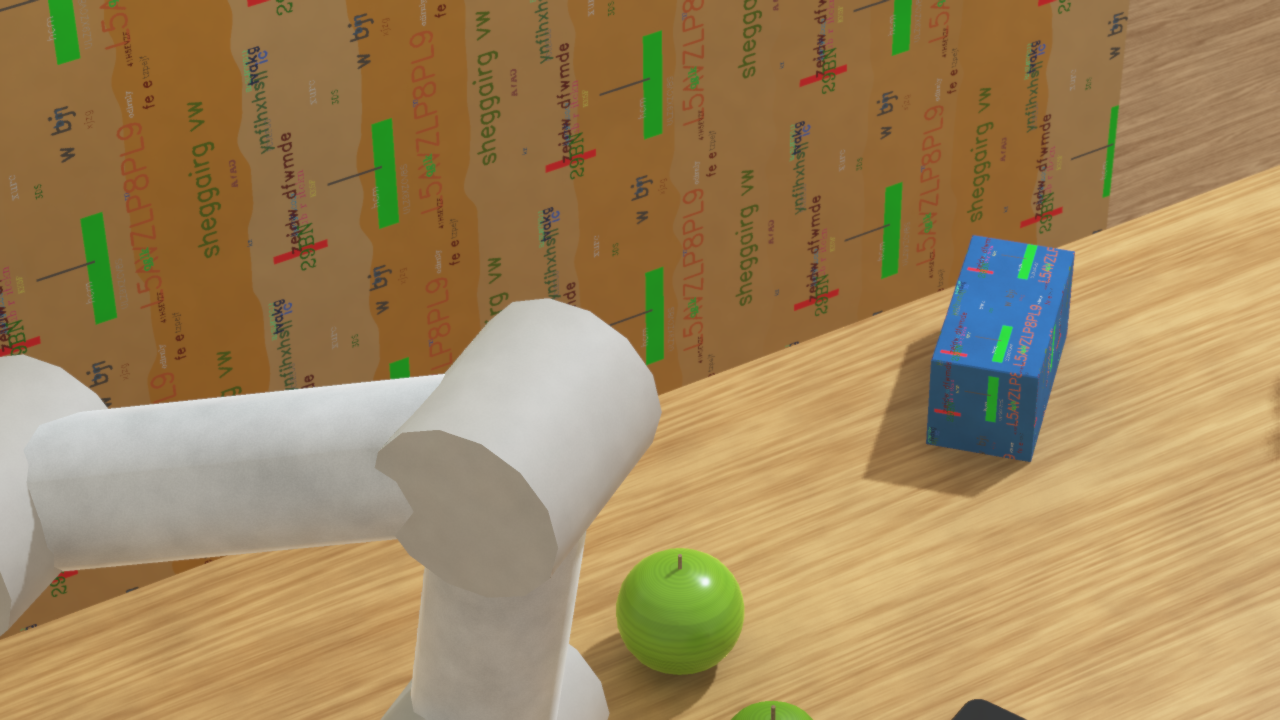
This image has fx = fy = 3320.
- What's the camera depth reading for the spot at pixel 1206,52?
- 4.13 m or so.
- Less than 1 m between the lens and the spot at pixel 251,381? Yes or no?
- No.
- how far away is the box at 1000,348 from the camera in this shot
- I'd estimate 2.09 m.
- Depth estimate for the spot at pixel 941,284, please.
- Its depth is about 2.73 m.
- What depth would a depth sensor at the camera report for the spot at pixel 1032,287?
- Estimated at 2.14 m.
